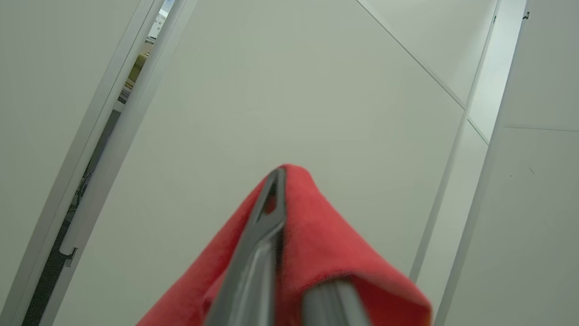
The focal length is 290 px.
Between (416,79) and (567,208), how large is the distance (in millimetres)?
555

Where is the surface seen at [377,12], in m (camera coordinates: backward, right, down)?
(-0.787, 0.244, -0.419)

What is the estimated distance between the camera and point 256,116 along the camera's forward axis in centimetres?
63.4

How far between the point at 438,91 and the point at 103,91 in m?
1.06

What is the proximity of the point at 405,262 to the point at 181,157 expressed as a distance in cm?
97.0

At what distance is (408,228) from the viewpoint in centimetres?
110.8

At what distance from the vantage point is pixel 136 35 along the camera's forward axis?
1.552ft

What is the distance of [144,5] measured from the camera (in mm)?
472

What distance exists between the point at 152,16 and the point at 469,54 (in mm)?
1141

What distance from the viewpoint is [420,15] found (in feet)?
2.94

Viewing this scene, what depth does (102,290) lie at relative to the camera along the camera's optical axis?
50.0 cm

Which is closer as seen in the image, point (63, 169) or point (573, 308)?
point (63, 169)

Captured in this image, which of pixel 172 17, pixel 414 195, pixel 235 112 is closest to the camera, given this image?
pixel 172 17

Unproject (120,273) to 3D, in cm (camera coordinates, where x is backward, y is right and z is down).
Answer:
(-51.6, -30.7, 20.1)

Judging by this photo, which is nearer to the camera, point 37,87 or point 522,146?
point 37,87

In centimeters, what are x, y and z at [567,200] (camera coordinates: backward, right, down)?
(-67.0, 67.9, 9.3)

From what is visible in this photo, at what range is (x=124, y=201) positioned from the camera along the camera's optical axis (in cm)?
50.3

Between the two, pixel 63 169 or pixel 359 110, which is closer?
pixel 63 169

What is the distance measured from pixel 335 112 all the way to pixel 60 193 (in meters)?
0.61

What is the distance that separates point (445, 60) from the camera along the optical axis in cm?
101.4

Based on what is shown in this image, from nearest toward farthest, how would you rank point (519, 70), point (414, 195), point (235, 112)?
point (235, 112)
point (519, 70)
point (414, 195)

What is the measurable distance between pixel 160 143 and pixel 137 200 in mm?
112

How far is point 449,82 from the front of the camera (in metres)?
1.06
